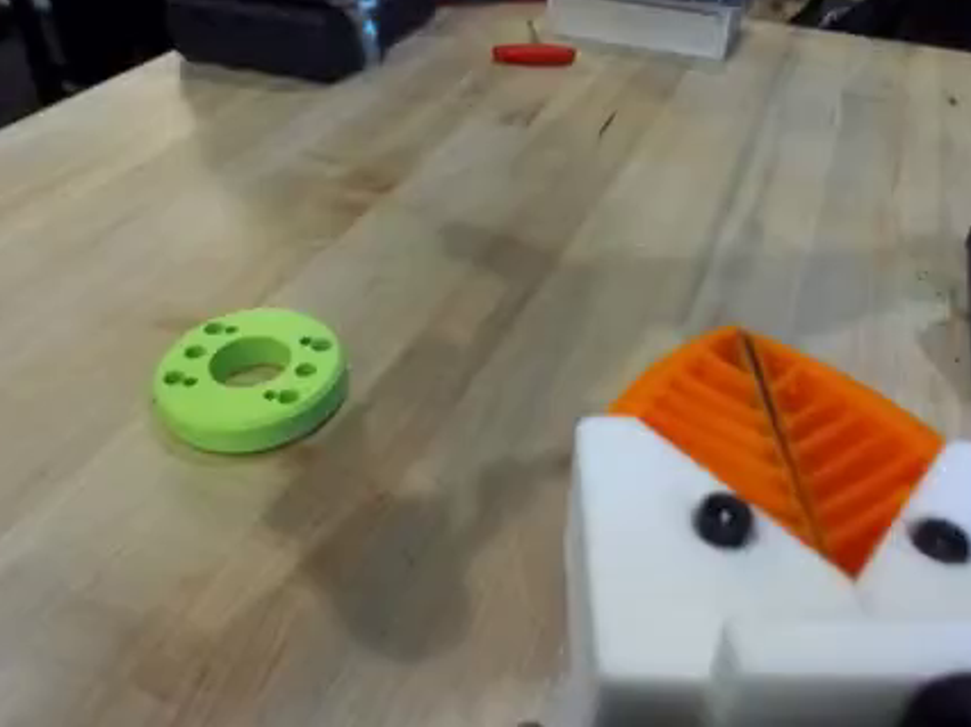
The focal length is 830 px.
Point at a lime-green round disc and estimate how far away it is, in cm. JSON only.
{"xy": [233, 415], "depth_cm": 37.3}
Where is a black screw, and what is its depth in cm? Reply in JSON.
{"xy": [942, 541], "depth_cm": 11.0}
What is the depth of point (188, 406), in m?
0.376
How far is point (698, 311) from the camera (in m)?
0.483
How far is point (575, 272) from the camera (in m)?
0.511
